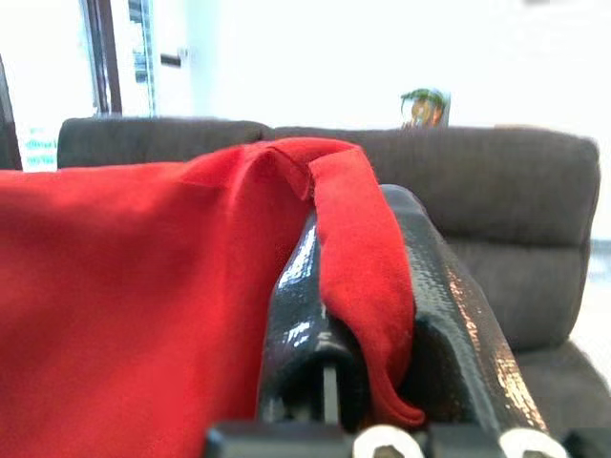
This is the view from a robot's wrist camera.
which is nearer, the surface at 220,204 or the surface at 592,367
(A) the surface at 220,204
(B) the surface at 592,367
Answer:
A
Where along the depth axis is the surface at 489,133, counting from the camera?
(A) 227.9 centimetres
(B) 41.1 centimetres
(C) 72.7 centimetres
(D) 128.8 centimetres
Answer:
C
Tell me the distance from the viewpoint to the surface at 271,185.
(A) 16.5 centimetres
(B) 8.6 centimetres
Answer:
B
